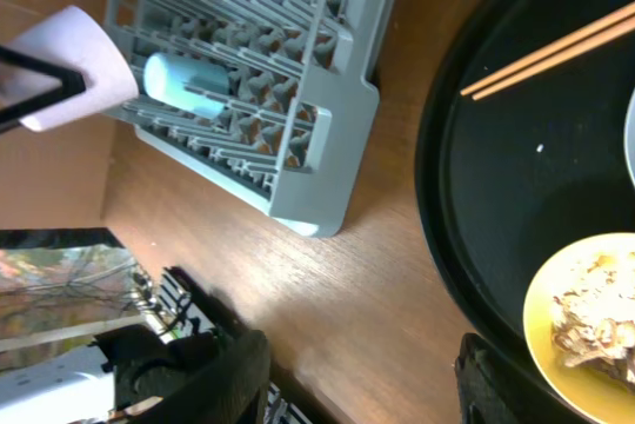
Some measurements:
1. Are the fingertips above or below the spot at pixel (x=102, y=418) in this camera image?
Above
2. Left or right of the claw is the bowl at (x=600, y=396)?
Right
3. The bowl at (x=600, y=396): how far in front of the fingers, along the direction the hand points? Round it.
10 cm
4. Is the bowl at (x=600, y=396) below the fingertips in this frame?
Yes
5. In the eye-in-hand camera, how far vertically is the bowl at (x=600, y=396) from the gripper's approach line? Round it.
Down 14 cm
